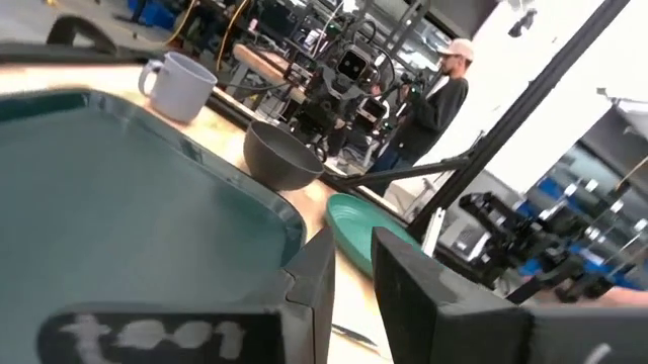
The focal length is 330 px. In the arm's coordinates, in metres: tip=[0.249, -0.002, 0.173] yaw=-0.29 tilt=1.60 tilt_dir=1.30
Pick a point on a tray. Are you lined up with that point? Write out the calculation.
Tray: pixel (140, 225)
Where the gripper would land if it went straight down: below the image
Offset right in the image ≈ -0.108 m
Offset up in the image ≈ 0.193 m
Image right, in the arm's axes = (cos(yaw), sin(yaw)) = (cos(-0.29), sin(-0.29)) = (0.958, -0.286)
Image up, in the arm's axes = (-sin(yaw), cos(yaw)) = (0.286, 0.958)
Move = offset right × image right + offset up × image up = -0.108 × (0.958, -0.286) + 0.193 × (0.286, 0.958) = (-0.048, 0.216) m
Goal = tip + move = (0.249, -0.002) + (-0.048, 0.216) = (0.201, 0.214) m
Length of the move = √((-0.048)² + 0.216²) = 0.221 m
Lined up (within 0.02 m)? 0.221 ≥ 0.02, so no
